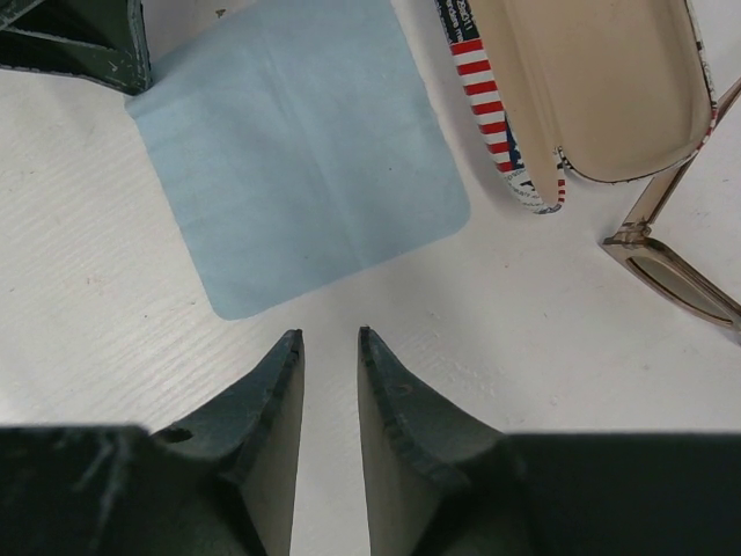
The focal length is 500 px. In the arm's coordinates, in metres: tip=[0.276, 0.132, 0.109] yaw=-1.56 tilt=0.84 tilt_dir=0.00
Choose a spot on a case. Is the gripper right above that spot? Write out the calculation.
Case: pixel (584, 70)
Where the gripper would land: (330, 310)
Error right in the image ≈ 0.116 m
Error up in the image ≈ 0.111 m
Image right, in the arm's axes = (cos(yaw), sin(yaw)) = (cos(-1.56), sin(-1.56)) = (0.011, -1.000)
Image up, in the arm's axes = (-sin(yaw), cos(yaw)) = (1.000, 0.011)
Move = error right * image right + error up * image up = 0.116 * (0.011, -1.000) + 0.111 * (1.000, 0.011) = (0.112, -0.115) m
New position = tip + move = (0.276, 0.132) + (0.112, -0.115) = (0.388, 0.017) m
Distance to move = sqrt(0.112^2 + (-0.115)^2) = 0.161 m
Lined up (within 0.02 m)? 0.161 >= 0.02, so no
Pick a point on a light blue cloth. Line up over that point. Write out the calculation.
Light blue cloth: pixel (301, 155)
Where the gripper would land: (330, 310)
Error right in the image ≈ -0.013 m
Error up in the image ≈ 0.075 m
Image right, in the arm's axes = (cos(yaw), sin(yaw)) = (cos(-1.56), sin(-1.56)) = (0.011, -1.000)
Image up, in the arm's axes = (-sin(yaw), cos(yaw)) = (1.000, 0.011)
Move = error right * image right + error up * image up = -0.013 * (0.011, -1.000) + 0.075 * (1.000, 0.011) = (0.075, 0.014) m
New position = tip + move = (0.276, 0.132) + (0.075, 0.014) = (0.351, 0.146) m
Distance to move = sqrt(0.075^2 + 0.014^2) = 0.076 m
Lined up before the move (within 0.02 m)? 0.076 >= 0.02, so no
